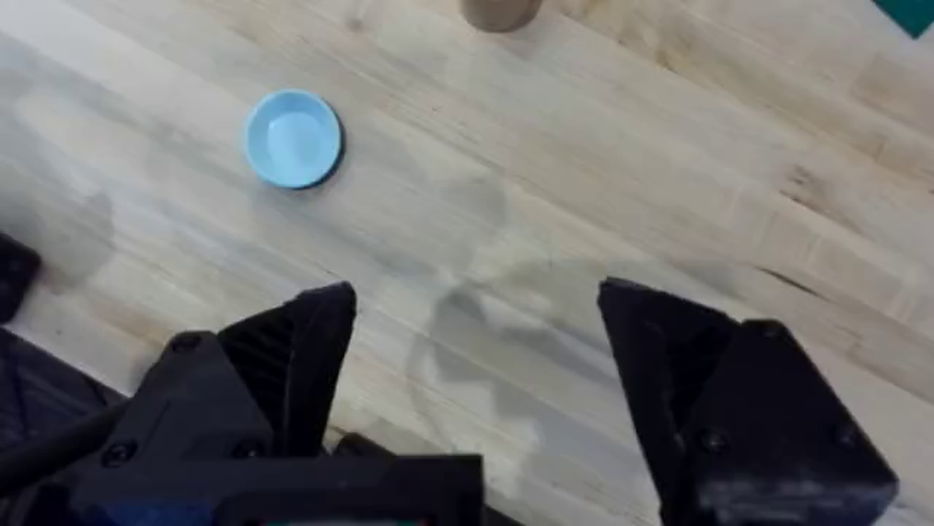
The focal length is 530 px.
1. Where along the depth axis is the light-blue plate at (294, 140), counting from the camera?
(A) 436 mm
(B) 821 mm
A
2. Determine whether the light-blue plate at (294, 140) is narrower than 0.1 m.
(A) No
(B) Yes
B
